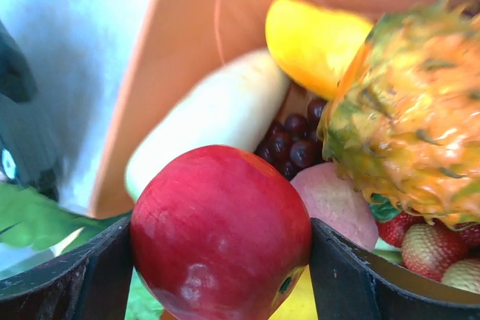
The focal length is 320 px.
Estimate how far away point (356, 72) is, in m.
0.152
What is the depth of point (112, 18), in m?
0.460
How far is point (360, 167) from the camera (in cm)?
15.5
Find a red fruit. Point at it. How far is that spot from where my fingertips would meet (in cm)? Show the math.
Where the fingertips would meet: at (223, 224), depth ~ 14.9 cm
Red fruit: at (220, 224), depth ~ 11.3 cm
Forward = object depth - fingertip depth = 11.3 - 14.9 = -3.6 cm
Right of the fingertips ~ 0.0 cm
Down from the fingertips ~ -0.5 cm
Straight-line distance = sqrt(forward**2 + right**2 + down**2) = sqrt((-3.6)**2 + 0.0**2 + (-0.5)**2) = 3.6 cm
